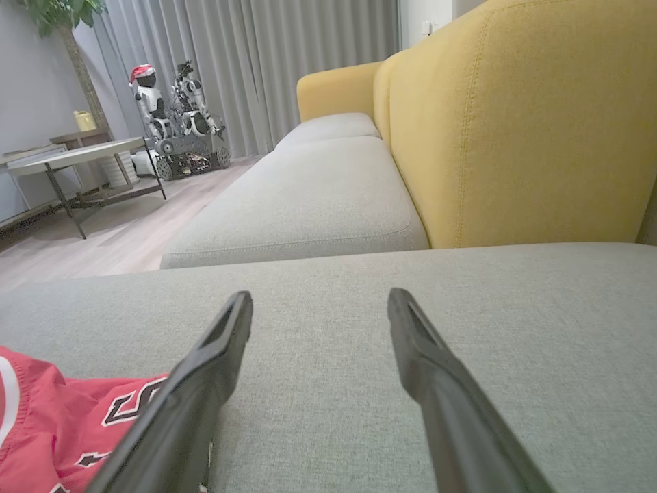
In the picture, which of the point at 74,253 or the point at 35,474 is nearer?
the point at 35,474

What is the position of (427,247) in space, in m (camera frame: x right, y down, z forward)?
(0.190, 0.003, 0.657)

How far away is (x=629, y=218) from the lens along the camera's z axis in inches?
20.41

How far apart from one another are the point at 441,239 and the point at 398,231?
0.08m

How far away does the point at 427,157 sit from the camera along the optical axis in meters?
0.67

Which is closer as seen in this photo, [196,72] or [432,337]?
[432,337]

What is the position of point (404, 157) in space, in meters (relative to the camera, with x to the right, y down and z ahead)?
(0.217, -0.255, 1.001)

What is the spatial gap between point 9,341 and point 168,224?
5.611 feet

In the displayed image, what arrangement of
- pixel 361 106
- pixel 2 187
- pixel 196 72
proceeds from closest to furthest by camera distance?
pixel 2 187, pixel 361 106, pixel 196 72

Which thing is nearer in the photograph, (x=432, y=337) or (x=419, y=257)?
(x=432, y=337)

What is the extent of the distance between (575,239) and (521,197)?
0.12m

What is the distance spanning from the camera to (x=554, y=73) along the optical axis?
0.45 meters

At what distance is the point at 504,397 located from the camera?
0.23 meters

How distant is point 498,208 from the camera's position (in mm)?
530

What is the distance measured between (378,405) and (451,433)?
189mm

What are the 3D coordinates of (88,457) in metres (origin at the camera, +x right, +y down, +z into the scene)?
(-0.149, 0.131, 0.189)

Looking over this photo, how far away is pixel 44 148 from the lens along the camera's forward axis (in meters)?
2.43

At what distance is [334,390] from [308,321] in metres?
0.09

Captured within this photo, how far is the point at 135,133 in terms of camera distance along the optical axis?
3753 millimetres

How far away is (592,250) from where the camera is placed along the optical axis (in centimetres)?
42.2

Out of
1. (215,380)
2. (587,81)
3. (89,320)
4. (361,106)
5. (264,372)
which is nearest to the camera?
(215,380)

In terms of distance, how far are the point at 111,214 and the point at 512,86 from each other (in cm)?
261.4

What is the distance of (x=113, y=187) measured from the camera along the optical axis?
3.17 m
